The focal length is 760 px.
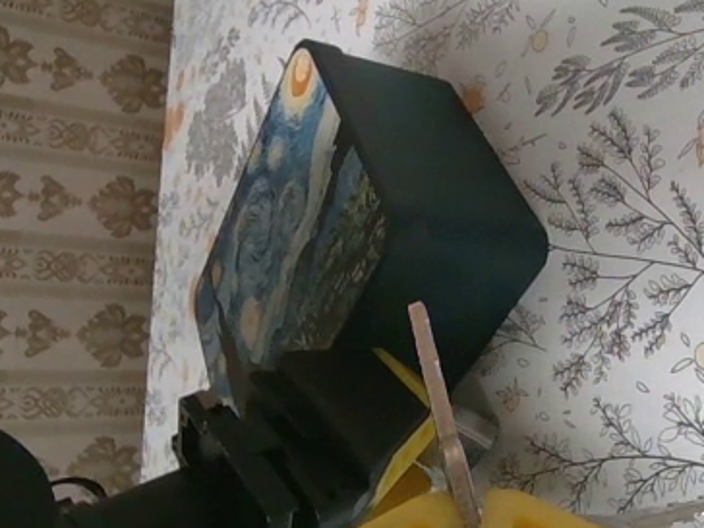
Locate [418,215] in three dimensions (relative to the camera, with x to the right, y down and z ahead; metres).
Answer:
(0.023, -0.016, 0.254)

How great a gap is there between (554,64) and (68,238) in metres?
0.677

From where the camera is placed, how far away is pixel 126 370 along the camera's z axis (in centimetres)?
86.8

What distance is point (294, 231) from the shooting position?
31.5 centimetres

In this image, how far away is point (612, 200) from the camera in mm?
261

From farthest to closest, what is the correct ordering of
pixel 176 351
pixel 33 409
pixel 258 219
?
pixel 33 409, pixel 176 351, pixel 258 219

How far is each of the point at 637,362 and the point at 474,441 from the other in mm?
82

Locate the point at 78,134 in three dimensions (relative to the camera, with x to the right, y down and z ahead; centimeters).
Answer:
(-29.4, -14.1, 86.3)

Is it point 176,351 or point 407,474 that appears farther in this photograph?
point 176,351

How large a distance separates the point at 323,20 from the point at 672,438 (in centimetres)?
35.8

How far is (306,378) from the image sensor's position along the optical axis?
266mm

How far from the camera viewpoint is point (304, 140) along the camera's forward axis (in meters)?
0.312

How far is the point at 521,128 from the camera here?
31.0cm

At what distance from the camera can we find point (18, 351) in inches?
32.35

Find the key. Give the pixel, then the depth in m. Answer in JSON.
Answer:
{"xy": [440, 399], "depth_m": 0.100}

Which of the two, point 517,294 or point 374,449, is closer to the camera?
point 374,449

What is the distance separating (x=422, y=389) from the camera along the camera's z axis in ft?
0.895

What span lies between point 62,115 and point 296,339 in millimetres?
652
